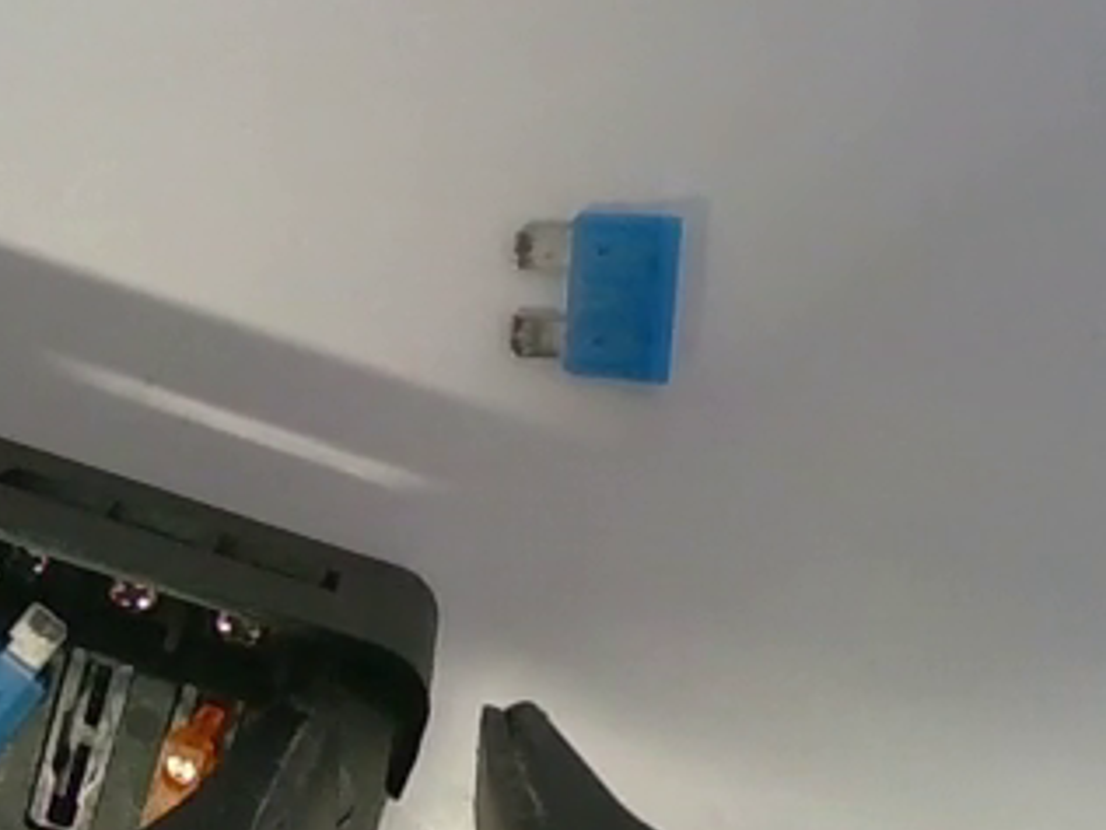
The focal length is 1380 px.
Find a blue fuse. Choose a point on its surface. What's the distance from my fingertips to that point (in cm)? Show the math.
Where the fingertips would meet: pixel (377, 729), depth ≈ 14.9 cm
Blue fuse: pixel (617, 257), depth ≈ 15.6 cm
Ahead = object depth − fingertip depth = 15.6 − 14.9 = 0.7 cm
Right of the fingertips ≈ 2.7 cm
Down from the fingertips ≈ -5.2 cm
Straight-line distance = √(ahead² + right² + down²) = √(0.7² + 2.7² + (-5.2)²) = 5.9 cm
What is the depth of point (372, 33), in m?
0.15
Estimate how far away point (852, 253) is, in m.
0.16
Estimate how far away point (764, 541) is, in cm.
16.6
